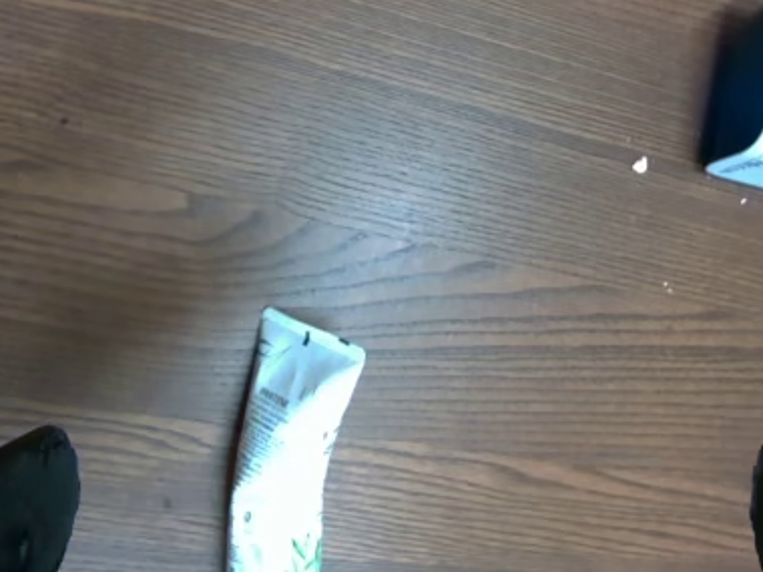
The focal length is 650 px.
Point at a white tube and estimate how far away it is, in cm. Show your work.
Position in the image: (308, 362)
Edges: (240, 449), (327, 465)
Size in the image = √((327 - 240)² + (465 - 449)²) = 88 px
Physical size ≈ 4.6 cm
Depth = focal length · physical size / size in the image = 650 · 4.6 / 88 = 34.0 cm
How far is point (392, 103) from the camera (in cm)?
38.9
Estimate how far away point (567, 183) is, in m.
0.423
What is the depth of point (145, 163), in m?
0.352
